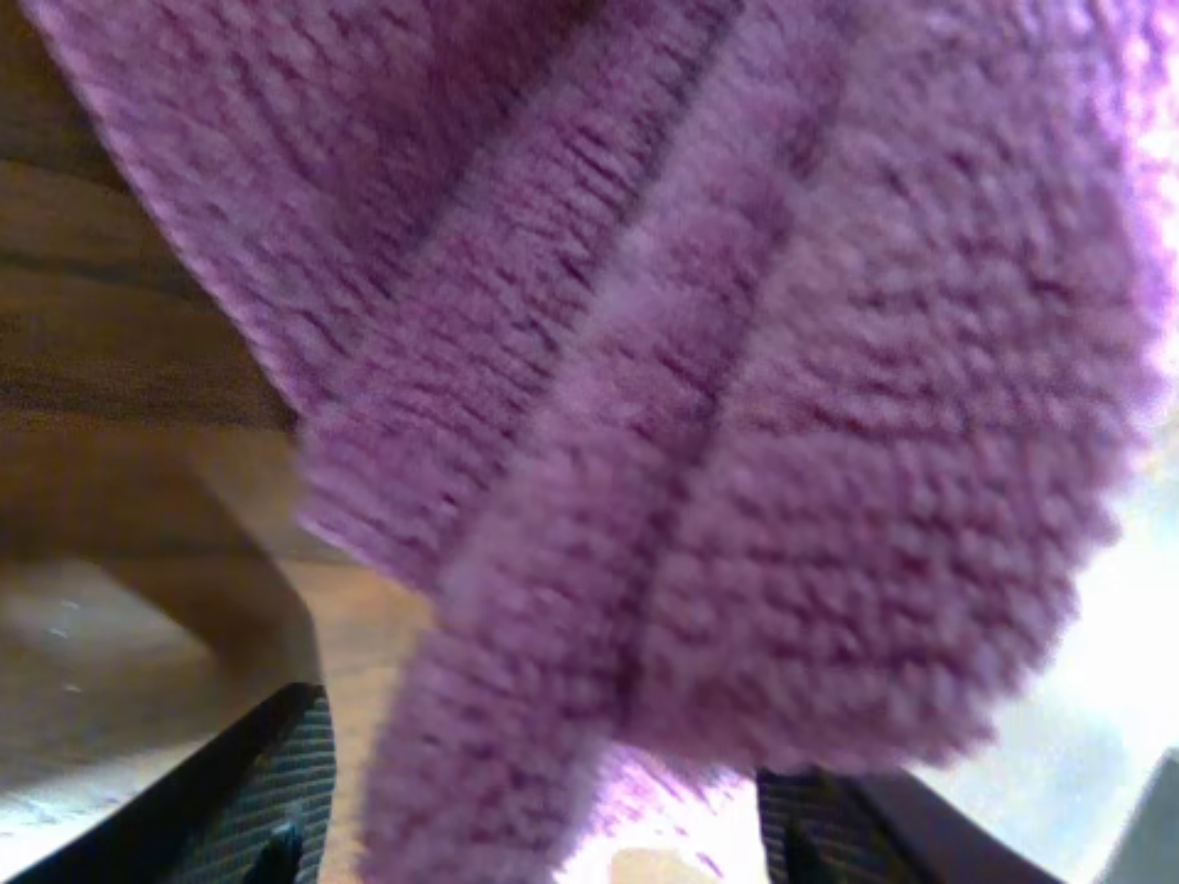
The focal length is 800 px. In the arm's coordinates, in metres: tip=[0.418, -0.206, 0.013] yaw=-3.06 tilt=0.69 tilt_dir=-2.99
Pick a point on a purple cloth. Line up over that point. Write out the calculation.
Purple cloth: pixel (698, 278)
Going straight down, the gripper lands at: (433, 637)
Gap right in the picture ≈ 0.010 m
Gap up in the picture ≈ 0.053 m
Picture right, in the arm's axes = (cos(yaw), sin(yaw)) = (cos(-3.06), sin(-3.06)) = (-0.997, -0.082)
Picture up, in the arm's axes = (-sin(yaw), cos(yaw)) = (0.082, -0.997)
Move = gap right × picture right + gap up × picture up = 0.010 × (-0.997, -0.082) + 0.053 × (0.082, -0.997) = (-0.006, -0.054) m
Target = tip + move = (0.418, -0.206) + (-0.006, -0.054) = (0.412, -0.260) m
Length of the move = √((-0.006)² + (-0.054)²) = 0.054 m
Lined up before moving (within 0.02 m)? 0.054 ≥ 0.02, so no
